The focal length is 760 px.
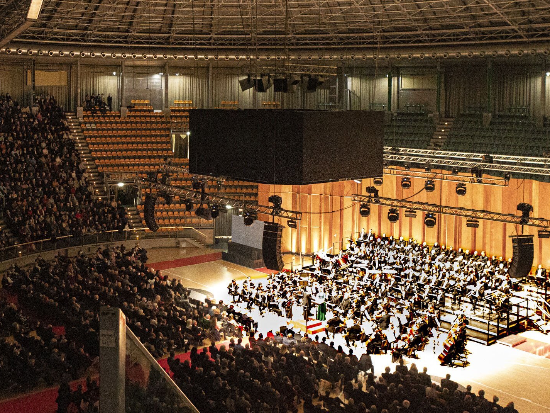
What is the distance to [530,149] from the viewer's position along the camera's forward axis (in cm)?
2871

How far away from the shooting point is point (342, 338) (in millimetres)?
21406

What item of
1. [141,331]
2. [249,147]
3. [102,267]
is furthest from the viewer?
[102,267]

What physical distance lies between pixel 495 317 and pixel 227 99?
71.7ft

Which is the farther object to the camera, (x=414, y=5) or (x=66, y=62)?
(x=66, y=62)

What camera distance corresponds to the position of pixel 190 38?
34323mm

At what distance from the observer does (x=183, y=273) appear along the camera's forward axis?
27.7m

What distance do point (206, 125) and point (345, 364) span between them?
18.6 feet

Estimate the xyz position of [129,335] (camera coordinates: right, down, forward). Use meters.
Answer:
(-1.31, 1.16, 6.73)

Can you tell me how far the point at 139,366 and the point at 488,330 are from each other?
1616cm

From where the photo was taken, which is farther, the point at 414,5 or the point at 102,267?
the point at 414,5

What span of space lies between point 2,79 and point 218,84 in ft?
36.0

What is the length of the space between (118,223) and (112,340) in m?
24.0

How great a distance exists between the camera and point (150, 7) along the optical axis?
2895cm

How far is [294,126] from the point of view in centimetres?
1353

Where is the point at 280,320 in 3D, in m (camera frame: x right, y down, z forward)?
(0.15, 3.41, 22.73)

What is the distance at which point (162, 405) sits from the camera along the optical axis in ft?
22.6

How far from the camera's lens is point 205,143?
49.7ft

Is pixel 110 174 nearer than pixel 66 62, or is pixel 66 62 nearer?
pixel 110 174

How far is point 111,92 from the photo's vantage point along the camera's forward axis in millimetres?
38683

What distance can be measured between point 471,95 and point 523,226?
1200 centimetres

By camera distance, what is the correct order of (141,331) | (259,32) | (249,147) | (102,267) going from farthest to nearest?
1. (259,32)
2. (102,267)
3. (141,331)
4. (249,147)

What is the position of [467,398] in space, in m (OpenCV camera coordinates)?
(3.35, 3.35, 13.59)
